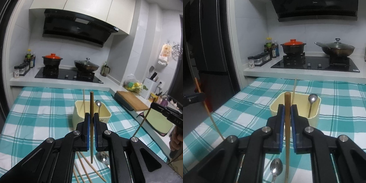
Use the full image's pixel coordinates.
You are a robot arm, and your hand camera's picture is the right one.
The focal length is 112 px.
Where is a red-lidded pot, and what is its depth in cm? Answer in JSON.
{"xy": [293, 46], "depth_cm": 97.4}
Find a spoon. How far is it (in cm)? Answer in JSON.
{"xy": [312, 98], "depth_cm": 39.3}
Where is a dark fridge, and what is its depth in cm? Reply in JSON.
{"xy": [208, 43], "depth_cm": 95.7}
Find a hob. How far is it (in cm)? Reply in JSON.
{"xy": [314, 64], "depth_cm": 93.8}
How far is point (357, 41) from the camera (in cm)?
102.2
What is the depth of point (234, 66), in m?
0.909
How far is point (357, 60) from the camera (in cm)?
99.9
